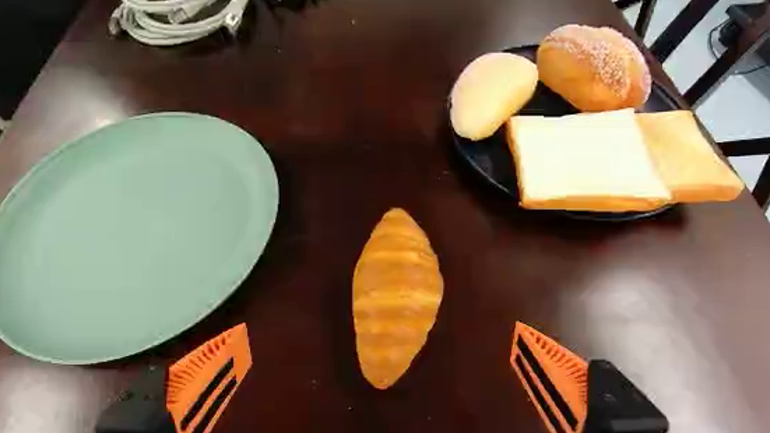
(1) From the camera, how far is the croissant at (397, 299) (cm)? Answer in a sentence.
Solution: From where the picture was taken, the croissant at (397, 299) is about 22.7 centimeters away.
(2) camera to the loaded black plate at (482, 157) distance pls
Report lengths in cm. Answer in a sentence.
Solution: The camera is separated from the loaded black plate at (482, 157) by 33.1 centimeters.
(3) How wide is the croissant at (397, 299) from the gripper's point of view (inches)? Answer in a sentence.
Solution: For the croissant at (397, 299), the width is 2.5 inches.
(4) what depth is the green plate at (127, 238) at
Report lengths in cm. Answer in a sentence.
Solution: The z-distance from the camera to the green plate at (127, 238) is 29.5 centimeters.
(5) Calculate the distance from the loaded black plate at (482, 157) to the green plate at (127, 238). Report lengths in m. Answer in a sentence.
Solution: The Euclidean distance from the loaded black plate at (482, 157) to the green plate at (127, 238) measures 0.338 meters.
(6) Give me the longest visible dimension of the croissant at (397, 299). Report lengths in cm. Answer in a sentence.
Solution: The maximum extent of the croissant at (397, 299) is roughly 13.3 centimeters.
